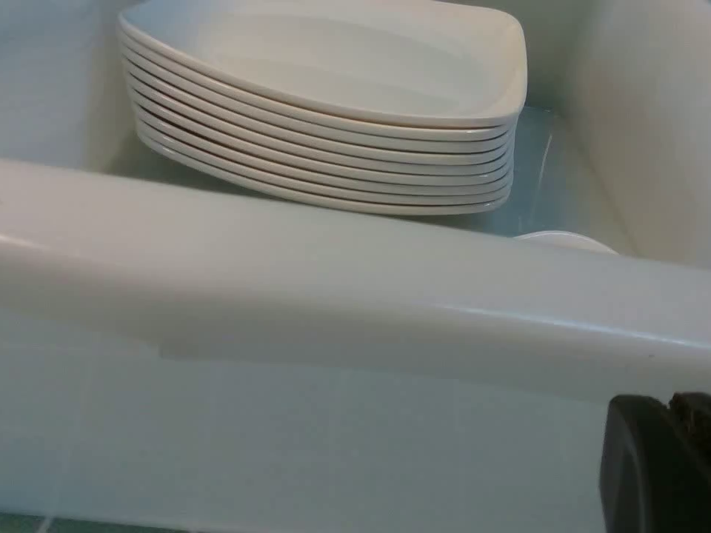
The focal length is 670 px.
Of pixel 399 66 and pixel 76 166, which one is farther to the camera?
pixel 399 66

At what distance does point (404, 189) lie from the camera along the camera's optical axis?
377 millimetres

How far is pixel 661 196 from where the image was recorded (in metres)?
0.42

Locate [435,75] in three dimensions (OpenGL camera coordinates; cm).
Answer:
(5.3, 12.6, -44.1)

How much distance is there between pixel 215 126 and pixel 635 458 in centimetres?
31.0

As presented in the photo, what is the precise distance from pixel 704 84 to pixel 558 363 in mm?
341

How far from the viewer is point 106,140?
41.2 cm

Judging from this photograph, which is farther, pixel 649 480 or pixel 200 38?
pixel 200 38

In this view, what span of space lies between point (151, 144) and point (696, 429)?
1.146ft

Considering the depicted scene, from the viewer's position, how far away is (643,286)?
0.14 meters

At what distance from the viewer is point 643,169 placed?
1.474ft

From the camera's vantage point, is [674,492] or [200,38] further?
[200,38]

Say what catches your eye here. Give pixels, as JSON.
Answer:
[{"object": "white tub", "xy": [370, 296]}]

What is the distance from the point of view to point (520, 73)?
0.42 m

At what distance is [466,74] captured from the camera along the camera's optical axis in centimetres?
44.3

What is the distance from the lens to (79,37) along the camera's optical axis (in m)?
0.36

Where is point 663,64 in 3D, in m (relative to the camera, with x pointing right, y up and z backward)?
(0.213, 0.140, -0.454)

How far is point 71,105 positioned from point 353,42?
0.631 ft
